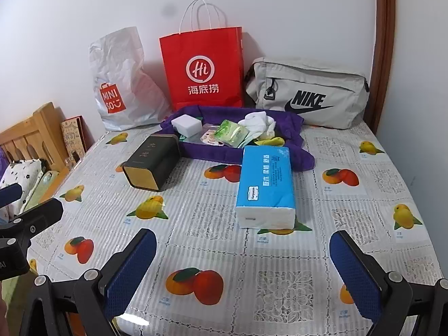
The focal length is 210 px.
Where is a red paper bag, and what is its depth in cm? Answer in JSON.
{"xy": [202, 60], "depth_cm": 53.1}
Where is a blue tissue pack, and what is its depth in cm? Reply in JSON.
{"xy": [266, 203], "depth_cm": 29.6}
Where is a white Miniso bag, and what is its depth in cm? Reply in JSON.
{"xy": [130, 100], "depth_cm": 52.5}
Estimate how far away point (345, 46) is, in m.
0.572
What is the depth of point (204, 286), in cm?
25.4
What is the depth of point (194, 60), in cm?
53.1
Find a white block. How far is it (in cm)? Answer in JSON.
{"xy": [187, 125], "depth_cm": 51.7}
